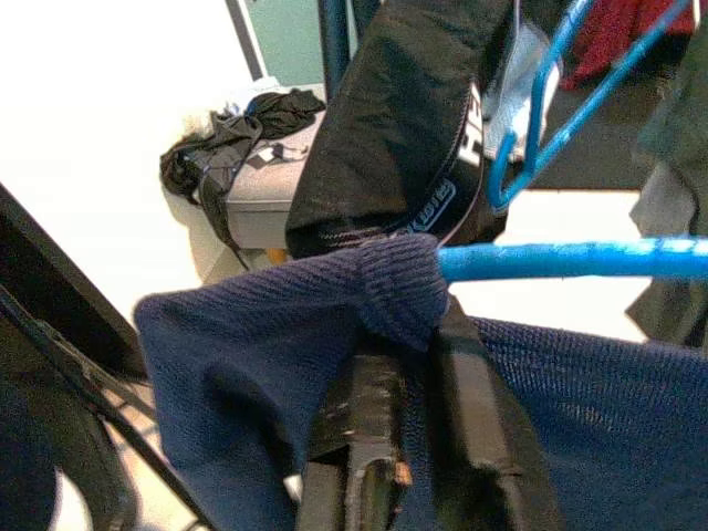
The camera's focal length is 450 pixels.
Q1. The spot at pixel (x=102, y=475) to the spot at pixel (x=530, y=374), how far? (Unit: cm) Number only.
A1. 58.1

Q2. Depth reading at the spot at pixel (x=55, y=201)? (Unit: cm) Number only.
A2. 76.2

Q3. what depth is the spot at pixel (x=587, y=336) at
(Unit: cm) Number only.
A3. 8.4

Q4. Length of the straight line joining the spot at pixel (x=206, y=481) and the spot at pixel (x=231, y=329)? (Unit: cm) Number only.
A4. 5.1

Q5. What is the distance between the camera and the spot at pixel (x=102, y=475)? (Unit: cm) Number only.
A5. 51.4

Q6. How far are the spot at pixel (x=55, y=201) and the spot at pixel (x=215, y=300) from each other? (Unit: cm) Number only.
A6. 83.2

